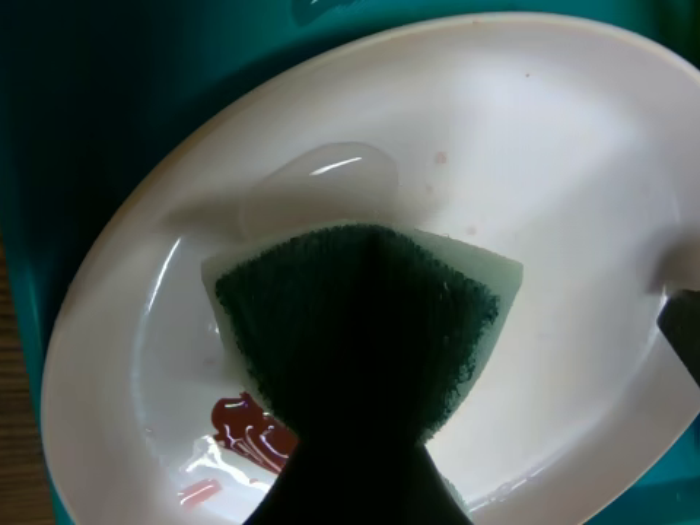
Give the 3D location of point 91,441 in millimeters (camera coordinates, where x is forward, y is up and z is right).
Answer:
(112, -42, -61)

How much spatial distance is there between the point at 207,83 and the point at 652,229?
12.2cm

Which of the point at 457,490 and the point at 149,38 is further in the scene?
the point at 457,490

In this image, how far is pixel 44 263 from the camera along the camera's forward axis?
100 mm

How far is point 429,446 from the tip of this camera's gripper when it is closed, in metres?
0.068

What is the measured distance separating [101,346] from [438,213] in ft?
0.268

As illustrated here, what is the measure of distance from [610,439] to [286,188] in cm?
14.6

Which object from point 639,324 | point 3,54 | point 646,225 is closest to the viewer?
point 3,54

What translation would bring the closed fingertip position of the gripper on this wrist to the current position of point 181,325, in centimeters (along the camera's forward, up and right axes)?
(1.5, 1.9, -4.0)

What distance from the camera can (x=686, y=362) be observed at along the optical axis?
0.135 m

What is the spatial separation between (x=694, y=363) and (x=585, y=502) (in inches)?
2.79

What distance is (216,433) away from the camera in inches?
5.07

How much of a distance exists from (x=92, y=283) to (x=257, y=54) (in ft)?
0.181

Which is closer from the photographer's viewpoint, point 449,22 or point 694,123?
point 449,22

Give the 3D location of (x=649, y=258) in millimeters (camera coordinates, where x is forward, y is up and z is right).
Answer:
(136, 1, 88)

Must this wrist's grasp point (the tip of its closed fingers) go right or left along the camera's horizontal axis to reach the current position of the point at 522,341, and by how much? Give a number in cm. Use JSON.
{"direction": "right", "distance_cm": 5.2}

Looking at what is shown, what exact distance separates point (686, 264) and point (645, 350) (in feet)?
0.115

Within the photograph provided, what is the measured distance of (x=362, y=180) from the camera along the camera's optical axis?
10.4 centimetres

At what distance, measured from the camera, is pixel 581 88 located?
10.1cm

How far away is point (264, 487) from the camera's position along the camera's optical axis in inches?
5.66

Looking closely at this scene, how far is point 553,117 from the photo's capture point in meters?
0.105

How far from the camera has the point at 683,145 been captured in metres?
0.113

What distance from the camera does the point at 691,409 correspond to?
6.13 inches

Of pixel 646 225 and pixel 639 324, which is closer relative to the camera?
pixel 646 225

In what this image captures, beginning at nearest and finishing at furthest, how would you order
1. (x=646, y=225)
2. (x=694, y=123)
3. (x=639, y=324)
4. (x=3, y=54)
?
(x=3, y=54), (x=694, y=123), (x=646, y=225), (x=639, y=324)

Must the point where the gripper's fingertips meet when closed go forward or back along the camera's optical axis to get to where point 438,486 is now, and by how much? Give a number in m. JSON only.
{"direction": "back", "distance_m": 0.027}

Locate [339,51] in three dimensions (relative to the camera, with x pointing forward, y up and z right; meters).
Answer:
(0.085, 0.038, -0.002)
